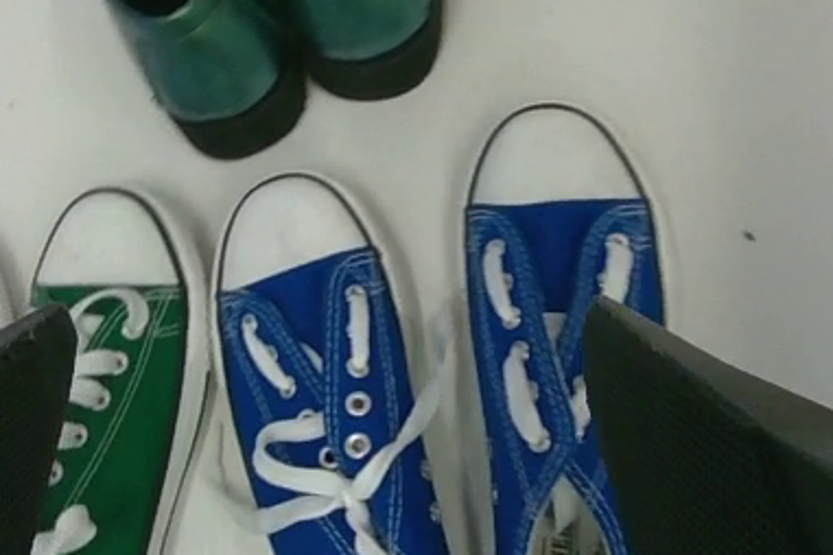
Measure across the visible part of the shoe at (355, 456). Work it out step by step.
Physical size ≈ 7.3 cm
Edges: (249, 483), (421, 441)
Size in pixels = √((421 − 249)² + (483 − 441)²) = 177 px
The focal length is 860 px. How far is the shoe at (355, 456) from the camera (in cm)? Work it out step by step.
Depth = focal length × physical size ÷ size in pixels = 860 × 7.3 ÷ 177 = 35.5 cm
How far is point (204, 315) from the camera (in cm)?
40.2
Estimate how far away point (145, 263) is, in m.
0.400
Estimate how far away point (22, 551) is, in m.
0.123
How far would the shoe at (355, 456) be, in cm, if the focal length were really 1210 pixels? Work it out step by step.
Depth = focal length × physical size ÷ size in pixels = 1210 × 7.3 ÷ 177 = 49.9 cm
